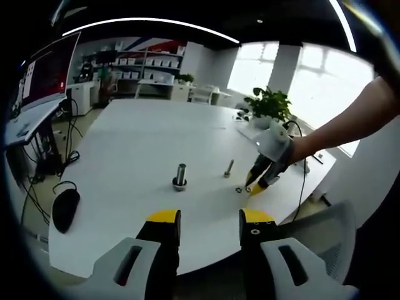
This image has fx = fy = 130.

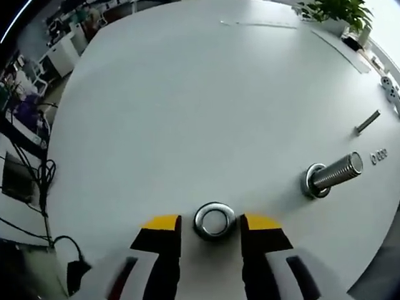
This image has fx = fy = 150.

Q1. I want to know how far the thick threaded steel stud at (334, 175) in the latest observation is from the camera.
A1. 0.3 feet

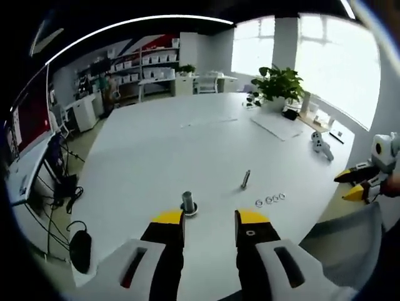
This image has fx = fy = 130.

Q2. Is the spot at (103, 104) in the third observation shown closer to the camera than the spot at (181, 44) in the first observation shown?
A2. yes

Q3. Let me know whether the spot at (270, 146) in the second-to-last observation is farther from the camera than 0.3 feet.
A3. yes

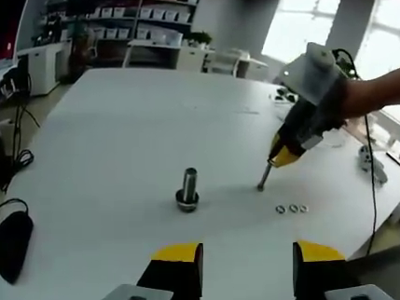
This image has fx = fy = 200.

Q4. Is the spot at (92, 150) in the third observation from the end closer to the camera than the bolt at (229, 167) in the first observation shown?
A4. yes

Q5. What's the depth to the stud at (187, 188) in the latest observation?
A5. 0.9 feet

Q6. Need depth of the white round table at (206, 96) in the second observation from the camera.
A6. 0.6 feet

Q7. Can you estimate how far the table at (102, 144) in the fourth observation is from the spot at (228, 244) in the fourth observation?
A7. 1.1 feet

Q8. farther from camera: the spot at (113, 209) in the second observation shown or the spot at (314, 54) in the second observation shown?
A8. the spot at (314, 54) in the second observation shown

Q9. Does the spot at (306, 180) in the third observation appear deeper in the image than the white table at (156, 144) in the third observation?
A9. no

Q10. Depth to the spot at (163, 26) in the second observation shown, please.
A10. 1.0 feet

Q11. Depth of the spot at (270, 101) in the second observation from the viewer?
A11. 0.6 feet

